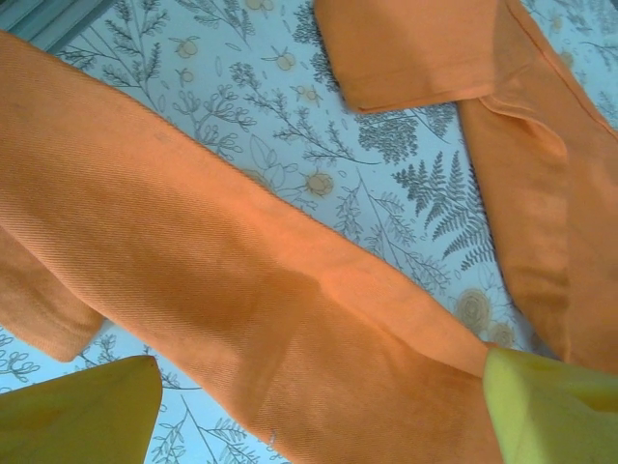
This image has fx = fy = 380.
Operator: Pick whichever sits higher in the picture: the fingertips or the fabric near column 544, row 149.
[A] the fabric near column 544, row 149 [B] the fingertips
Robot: A
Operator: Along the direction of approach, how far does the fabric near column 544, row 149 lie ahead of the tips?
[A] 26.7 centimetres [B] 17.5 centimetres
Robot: A
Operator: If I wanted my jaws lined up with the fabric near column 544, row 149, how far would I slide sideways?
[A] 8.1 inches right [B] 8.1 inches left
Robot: A
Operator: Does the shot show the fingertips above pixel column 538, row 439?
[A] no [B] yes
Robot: B
